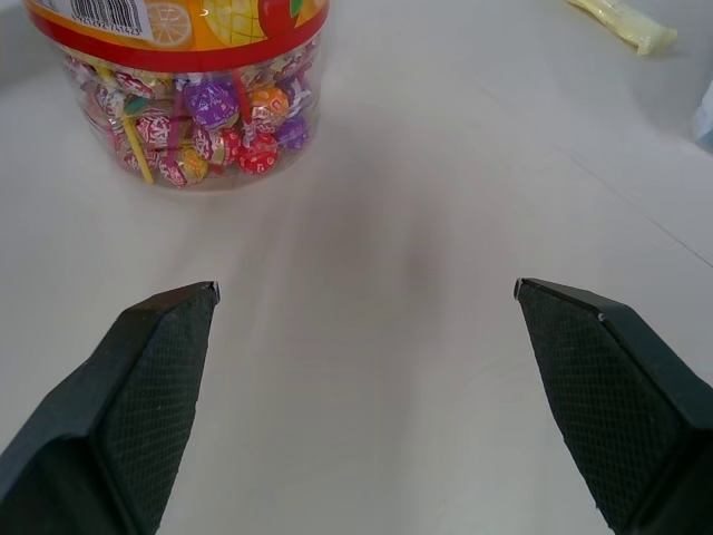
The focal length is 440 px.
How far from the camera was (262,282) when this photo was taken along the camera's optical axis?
0.191 meters

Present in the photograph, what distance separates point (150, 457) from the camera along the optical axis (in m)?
0.066

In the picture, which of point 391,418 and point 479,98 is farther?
point 479,98

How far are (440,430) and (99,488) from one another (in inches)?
5.06

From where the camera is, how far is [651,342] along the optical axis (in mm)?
67

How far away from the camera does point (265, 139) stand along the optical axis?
0.210m

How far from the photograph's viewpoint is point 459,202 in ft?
0.757

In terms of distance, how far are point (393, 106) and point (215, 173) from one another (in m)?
0.121

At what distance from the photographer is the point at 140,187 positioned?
212mm

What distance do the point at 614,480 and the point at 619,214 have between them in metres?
0.215

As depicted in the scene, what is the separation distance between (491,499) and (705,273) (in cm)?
17.1

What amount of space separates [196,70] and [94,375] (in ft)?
0.468

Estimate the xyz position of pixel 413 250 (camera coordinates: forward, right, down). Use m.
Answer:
(0.210, 0.030, -0.008)

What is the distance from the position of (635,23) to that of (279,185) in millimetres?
337

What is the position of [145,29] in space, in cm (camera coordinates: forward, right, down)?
(15.2, -7.2, -8.3)

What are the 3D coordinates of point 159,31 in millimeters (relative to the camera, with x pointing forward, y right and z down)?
(154, -67, -83)

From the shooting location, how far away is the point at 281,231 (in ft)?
0.684

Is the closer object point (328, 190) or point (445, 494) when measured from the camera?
point (445, 494)

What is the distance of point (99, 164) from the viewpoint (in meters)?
0.216

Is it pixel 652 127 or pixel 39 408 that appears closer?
pixel 39 408

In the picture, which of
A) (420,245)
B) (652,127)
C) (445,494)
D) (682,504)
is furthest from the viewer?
(652,127)

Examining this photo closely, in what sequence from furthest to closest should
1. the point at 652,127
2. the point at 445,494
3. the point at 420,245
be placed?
1. the point at 652,127
2. the point at 420,245
3. the point at 445,494

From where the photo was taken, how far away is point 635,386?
0.063 metres
